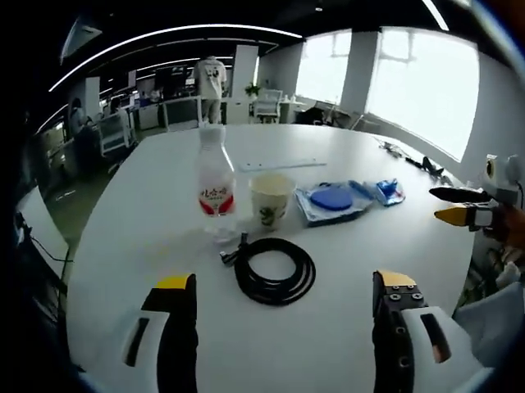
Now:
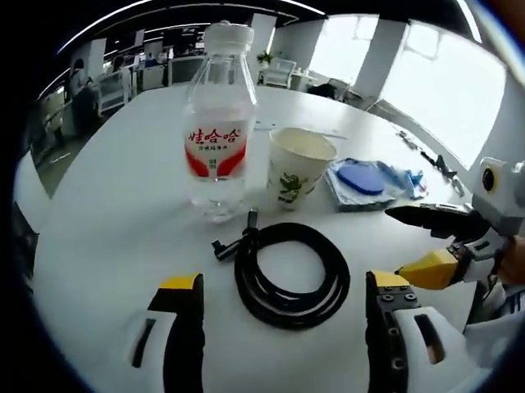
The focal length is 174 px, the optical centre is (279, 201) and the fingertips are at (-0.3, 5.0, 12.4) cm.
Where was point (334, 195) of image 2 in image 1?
[304, 215]
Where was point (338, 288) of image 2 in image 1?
[307, 276]
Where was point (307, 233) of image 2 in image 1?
[282, 244]
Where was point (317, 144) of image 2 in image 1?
[281, 184]
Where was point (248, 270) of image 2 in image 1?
[243, 268]
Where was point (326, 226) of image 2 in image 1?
[299, 237]
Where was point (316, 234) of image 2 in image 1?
[289, 244]
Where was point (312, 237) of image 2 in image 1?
[286, 246]
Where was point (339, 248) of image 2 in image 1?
[307, 251]
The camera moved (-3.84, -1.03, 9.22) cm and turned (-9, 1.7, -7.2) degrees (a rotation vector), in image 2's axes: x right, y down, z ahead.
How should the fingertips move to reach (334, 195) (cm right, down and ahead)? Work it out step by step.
Match in image 1: (304, 215)
Lens distortion: small
Without the rotation = (304, 215) rotated by (9, -1.7, 7.2) degrees = (298, 190)
Shift in x = 298 - 334 = -36 px
Pixels from centre = 298 - 279 = 19 px
Depth = (focal length × move right - pixels from centre × move ahead) / shift = (174 × (-3.84) - 19 × 9.22) / (-36) = (-668.16 - 175.18) / (-36) = -843.34 / (-36) = 23.4 cm
Right of the camera ≈ 7.7 cm
Down from the camera ≈ -0.9 cm
Offset = (right, down, depth) - fingertips = (7.7, -0.9, 23.4) - (-0.3, 5.0, 12.4) = (8.0, -5.9, 11.0) cm
Would the fingertips close on that exact spot? no
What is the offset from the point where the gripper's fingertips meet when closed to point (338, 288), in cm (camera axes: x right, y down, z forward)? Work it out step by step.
Match in image 1: (307, 276)
Lens distortion: too large to triangulate
Depth ≈ 14.8 cm
Right of the camera ≈ 5.8 cm
Down from the camera ≈ 8.5 cm
Offset = (right, down, depth) - fingertips = (5.8, 8.5, 14.8) - (-0.3, 5.0, 12.4) = (6.1, 3.5, 2.4) cm
Would the fingertips close on that exact spot? no
